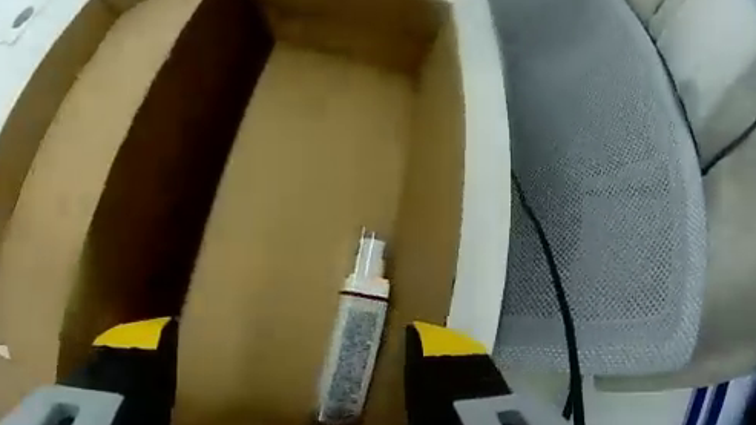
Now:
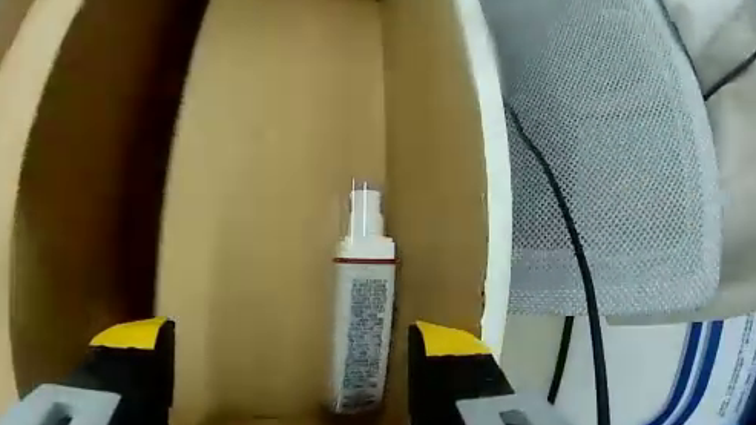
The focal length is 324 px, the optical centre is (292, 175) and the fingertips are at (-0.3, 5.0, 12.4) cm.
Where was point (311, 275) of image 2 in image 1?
[319, 302]
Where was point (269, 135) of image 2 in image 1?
[303, 179]
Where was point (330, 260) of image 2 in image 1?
[336, 292]
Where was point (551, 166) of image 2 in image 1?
[548, 235]
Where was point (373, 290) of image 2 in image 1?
[365, 320]
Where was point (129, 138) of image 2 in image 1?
[189, 163]
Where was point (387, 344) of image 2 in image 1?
[371, 367]
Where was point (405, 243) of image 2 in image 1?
[398, 286]
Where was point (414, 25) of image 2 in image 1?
[434, 102]
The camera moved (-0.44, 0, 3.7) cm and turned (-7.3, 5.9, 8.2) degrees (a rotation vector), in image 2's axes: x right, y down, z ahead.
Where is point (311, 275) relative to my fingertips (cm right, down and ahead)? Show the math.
In image 1: (319, 302)
Lens distortion: too large to triangulate
Estimated depth ≈ 16.7 cm
Right of the camera = (x - centre x) × depth / focal length = (311 - 292) × 16.7 / 324 = 1.0 cm
Down from the camera = (y - centre y) × depth / focal length = (275 - 175) × 16.7 / 324 = 5.2 cm
Offset = (right, down, depth) - fingertips = (1.0, 5.2, 16.7) - (-0.3, 5.0, 12.4) = (1.3, 0.2, 4.3) cm
If I closed now, would that point be between the fingertips? no
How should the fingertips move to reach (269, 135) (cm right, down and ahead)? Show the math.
In image 1: (303, 179)
Lens distortion: small
Corrected for the turn = (303, 179) rotated by (7.3, -5.9, -8.2) degrees = (267, 138)
Parallax in y = 138 - 135 = 3 px, too small to triangulate
Estimated depth ≈ 18.1 cm
Right of the camera = (x - centre x) × depth / focal length = (269 - 292) × 18.1 / 324 = -1.3 cm
Down from the camera = (y - centre y) × depth / focal length = (135 - 175) × 18.1 / 324 = -2.2 cm
Offset = (right, down, depth) - fingertips = (-1.3, -2.2, 18.1) - (-0.3, 5.0, 12.4) = (-1.0, -7.2, 5.7) cm
If I closed now, would that point be between the fingertips? no
